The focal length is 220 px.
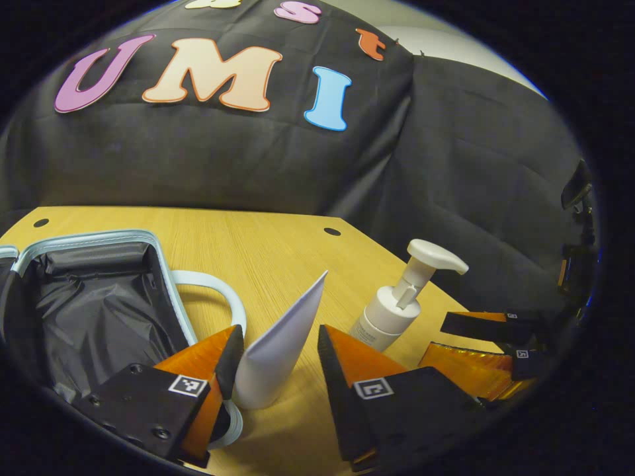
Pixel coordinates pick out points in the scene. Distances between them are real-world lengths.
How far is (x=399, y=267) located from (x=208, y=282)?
457 mm

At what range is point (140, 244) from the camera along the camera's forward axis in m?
0.204

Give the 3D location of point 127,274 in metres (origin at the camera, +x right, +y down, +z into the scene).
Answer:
(-0.248, 0.054, 0.192)

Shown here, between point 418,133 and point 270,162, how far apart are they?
2.020 ft

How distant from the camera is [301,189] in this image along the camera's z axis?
0.649m

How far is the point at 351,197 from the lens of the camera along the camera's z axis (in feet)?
2.504

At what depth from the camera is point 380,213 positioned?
31.93 inches

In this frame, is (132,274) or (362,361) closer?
(362,361)

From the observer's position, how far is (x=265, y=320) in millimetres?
238

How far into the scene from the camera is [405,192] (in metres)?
0.752

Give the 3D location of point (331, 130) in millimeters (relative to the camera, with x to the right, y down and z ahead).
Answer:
(58, -390, 602)

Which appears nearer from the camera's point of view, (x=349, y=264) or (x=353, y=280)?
(x=353, y=280)

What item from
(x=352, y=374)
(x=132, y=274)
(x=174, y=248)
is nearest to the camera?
(x=352, y=374)

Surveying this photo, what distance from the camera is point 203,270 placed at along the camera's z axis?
0.288 m

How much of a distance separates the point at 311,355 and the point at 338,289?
157mm

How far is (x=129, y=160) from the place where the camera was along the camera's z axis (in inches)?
13.24

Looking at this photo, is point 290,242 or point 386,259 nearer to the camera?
point 290,242

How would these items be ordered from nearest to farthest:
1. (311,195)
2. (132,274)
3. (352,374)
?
(352,374) < (132,274) < (311,195)

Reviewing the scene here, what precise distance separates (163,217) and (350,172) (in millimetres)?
612

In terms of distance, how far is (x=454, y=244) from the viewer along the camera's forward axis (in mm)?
696

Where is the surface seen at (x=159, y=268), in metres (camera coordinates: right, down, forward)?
(-0.171, 0.038, 0.182)

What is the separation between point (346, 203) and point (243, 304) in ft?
1.978

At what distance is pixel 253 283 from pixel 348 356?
23.5 cm
